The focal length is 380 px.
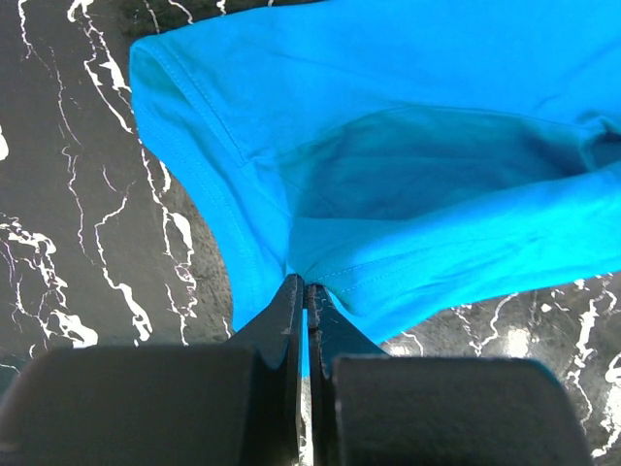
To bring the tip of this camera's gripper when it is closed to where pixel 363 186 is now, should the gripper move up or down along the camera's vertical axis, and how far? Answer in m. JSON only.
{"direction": "up", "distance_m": 0.050}

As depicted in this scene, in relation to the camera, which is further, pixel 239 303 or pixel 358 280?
pixel 239 303

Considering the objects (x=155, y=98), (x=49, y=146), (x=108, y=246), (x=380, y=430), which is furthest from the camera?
(x=108, y=246)

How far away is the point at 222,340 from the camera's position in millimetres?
297

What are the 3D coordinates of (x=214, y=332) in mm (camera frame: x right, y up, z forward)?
(-76, -75, 294)

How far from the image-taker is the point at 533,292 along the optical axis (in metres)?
0.28

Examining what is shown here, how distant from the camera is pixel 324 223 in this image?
232 millimetres

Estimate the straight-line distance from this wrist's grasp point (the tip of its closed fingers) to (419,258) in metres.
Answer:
0.10

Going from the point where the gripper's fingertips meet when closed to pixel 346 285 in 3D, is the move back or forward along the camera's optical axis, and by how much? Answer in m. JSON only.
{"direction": "forward", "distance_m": 0.059}

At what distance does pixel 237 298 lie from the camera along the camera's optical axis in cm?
26.3

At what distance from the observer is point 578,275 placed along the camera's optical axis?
0.26 meters

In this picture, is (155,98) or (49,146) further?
(49,146)

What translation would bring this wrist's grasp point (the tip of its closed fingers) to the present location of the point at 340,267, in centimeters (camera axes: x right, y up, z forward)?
(1.7, 0.3, 5.0)

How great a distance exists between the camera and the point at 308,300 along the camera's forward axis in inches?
4.54

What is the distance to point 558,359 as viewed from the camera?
1.001ft

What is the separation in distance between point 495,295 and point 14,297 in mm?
352

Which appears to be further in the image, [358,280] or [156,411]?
[358,280]

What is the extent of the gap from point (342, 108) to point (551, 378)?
0.663 ft

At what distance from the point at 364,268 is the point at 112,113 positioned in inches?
6.92

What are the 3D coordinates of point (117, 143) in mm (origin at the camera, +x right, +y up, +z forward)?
(-120, 58, 233)

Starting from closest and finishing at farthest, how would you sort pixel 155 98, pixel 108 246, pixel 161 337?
pixel 155 98 → pixel 108 246 → pixel 161 337

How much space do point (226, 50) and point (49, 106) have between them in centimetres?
11.7

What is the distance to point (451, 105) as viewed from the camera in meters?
0.22

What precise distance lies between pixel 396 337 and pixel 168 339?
0.18m

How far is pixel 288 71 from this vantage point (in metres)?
0.21

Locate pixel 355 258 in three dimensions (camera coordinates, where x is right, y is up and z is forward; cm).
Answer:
(2.3, -1.2, 20.2)

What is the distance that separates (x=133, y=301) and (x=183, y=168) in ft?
0.40
